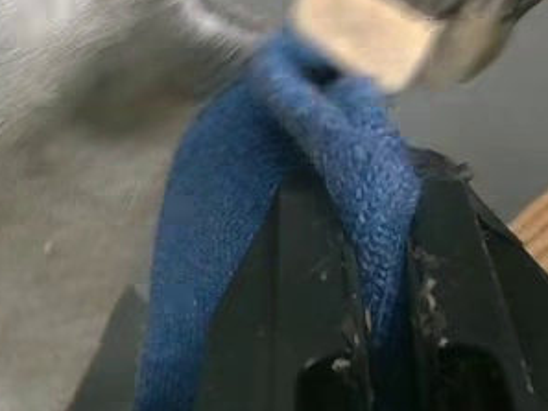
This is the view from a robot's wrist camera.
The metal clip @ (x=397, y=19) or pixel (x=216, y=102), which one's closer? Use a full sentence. Comparing how far pixel (x=216, y=102) and the metal clip @ (x=397, y=19) are from the camera, the nearer is the metal clip @ (x=397, y=19).
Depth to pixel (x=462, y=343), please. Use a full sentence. Seen from the camera, pixel (x=462, y=343) lies at a depth of 0.065 meters.
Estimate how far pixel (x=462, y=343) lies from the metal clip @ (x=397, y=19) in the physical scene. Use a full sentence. The distance of the metal clip @ (x=397, y=19) from pixel (x=462, y=343) is about 0.040 meters.
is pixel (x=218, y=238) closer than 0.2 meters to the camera Yes.
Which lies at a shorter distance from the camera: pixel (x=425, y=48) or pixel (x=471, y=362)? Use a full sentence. Of pixel (x=425, y=48) and pixel (x=471, y=362), the camera is closer to pixel (x=471, y=362).
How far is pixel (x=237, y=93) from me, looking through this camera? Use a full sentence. The depth of pixel (x=237, y=93) is 0.103 meters.
